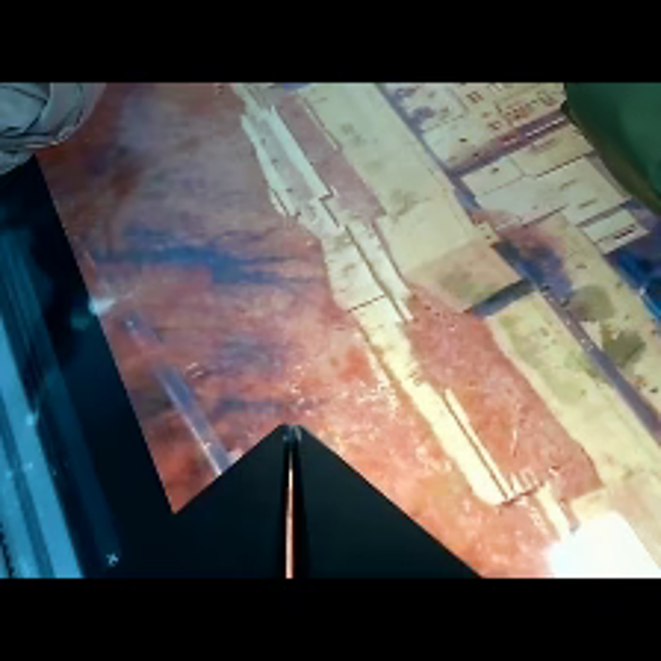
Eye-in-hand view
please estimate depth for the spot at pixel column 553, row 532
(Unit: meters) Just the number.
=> 0.386
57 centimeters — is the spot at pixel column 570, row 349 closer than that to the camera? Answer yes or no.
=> Yes.
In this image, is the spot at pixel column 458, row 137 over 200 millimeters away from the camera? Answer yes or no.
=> Yes.
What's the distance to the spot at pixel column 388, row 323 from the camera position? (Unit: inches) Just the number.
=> 18.1
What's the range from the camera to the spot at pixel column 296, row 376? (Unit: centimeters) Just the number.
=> 44.7
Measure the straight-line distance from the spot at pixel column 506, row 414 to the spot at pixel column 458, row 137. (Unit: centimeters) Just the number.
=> 24.2
